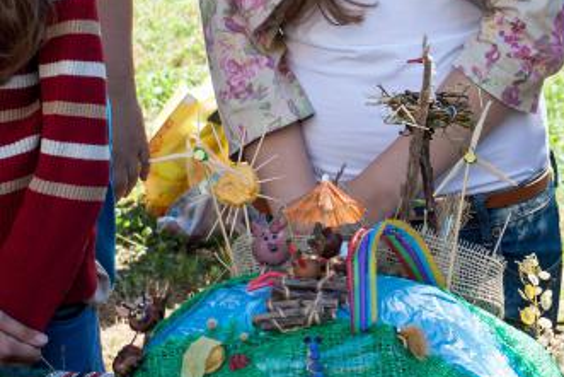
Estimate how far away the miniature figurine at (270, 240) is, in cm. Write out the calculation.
Edge pixels: (270, 216), (270, 269)
Physical span: about 4.5 cm
Span in the image = 269 - 216 = 53 px
Focal length: about 2730 px
Depth = focal length * physical span / span in the image = 2730 * 4.5 / 53 = 231.8 cm
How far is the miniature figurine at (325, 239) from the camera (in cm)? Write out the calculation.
Edge pixels: (308, 240), (341, 249)
Physical span: about 2.9 cm
Span in the image = sqrt((341 - 308)^2 + (249 - 240)^2) = 34 px
Depth = focal length * physical span / span in the image = 2730 * 2.9 / 34 = 232.9 cm
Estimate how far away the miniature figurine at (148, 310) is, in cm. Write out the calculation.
Edge pixels: (143, 291), (143, 343)
Physical span: about 4.5 cm
Span in the image = 343 - 291 = 52 px
Depth = focal length * physical span / span in the image = 2730 * 4.5 / 52 = 236.2 cm
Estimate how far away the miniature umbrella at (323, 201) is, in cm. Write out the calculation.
Edge pixels: (284, 212), (363, 212)
Physical span: about 6.8 cm
Span in the image = 363 - 284 = 79 px
Depth = focal length * physical span / span in the image = 2730 * 6.8 / 79 = 235.0 cm
